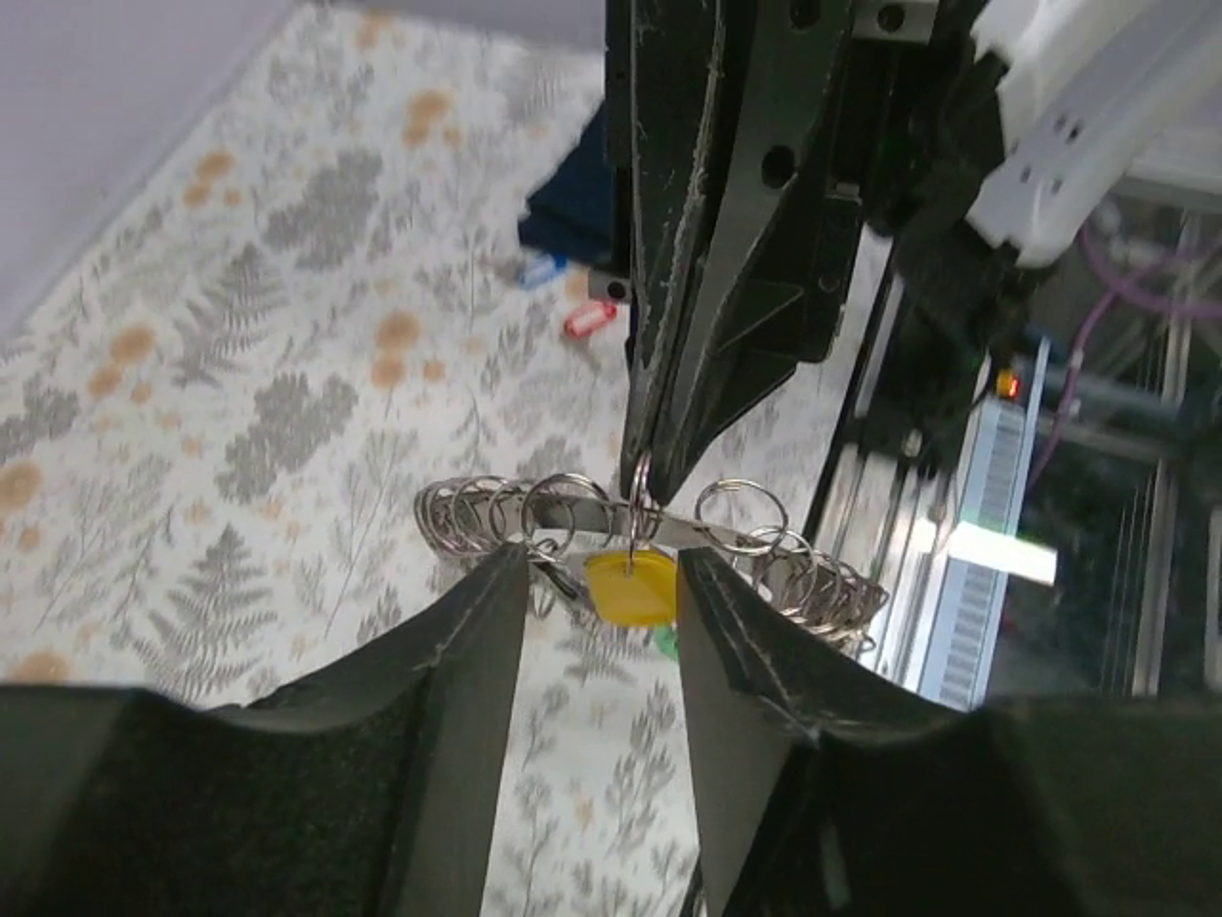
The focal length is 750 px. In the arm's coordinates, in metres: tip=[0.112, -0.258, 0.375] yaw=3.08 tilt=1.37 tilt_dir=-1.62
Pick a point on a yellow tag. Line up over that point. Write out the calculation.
Yellow tag: at (631, 600)
Going straight down, the gripper lands at: (605, 611)
Error right in the image ≈ 0.006 m
Error up in the image ≈ 0.002 m
Image right, in the arm's axes = (cos(yaw), sin(yaw)) = (cos(3.08), sin(3.08)) = (-0.998, 0.062)
Image up, in the arm's axes = (-sin(yaw), cos(yaw)) = (-0.062, -0.998)
Move = error right * image right + error up * image up = 0.006 * (-0.998, 0.062) + 0.002 * (-0.062, -0.998) = (-0.006, -0.002) m
Target = tip + move = (0.112, -0.258) + (-0.006, -0.002) = (0.106, -0.260) m
Distance to move = sqrt((-0.006)^2 + (-0.002)^2) = 0.006 m
Lined up before the move (within 0.02 m)? 0.006 < 0.02, so yes
